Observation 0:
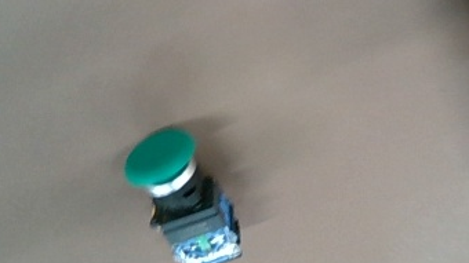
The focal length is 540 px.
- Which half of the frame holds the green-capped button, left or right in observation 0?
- Left
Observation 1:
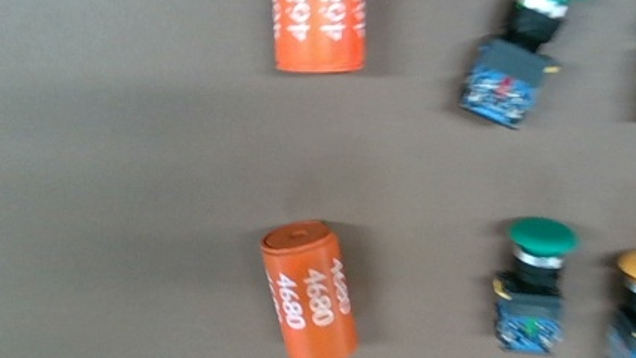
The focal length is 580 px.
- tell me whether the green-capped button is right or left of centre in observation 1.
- Right
